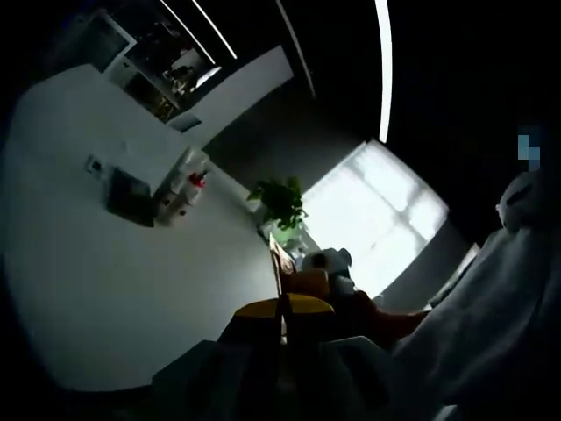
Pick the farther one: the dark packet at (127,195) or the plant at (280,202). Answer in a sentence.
I'd go with the plant.
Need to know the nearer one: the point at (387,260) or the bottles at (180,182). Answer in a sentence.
The bottles at (180,182) are nearer.
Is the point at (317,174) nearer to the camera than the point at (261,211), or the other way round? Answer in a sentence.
That would be the point at (261,211).
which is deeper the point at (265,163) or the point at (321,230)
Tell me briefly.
Looks like the point at (265,163).
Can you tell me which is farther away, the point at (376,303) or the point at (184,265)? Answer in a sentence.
I'd go with the point at (376,303).
